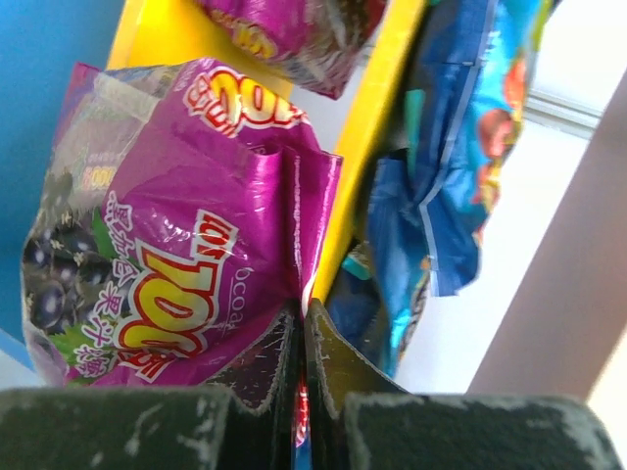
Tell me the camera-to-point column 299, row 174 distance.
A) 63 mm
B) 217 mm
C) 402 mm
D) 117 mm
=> D
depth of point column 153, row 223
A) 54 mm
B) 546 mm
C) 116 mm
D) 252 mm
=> C
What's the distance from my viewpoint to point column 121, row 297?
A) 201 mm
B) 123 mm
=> B
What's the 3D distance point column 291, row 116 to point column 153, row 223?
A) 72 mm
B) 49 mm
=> B
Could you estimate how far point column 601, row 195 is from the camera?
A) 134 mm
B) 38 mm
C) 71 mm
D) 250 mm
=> D
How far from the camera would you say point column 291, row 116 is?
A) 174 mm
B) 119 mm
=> B
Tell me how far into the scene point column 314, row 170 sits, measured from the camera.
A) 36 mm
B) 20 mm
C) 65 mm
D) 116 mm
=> D
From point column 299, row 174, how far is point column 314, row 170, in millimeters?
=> 5 mm.
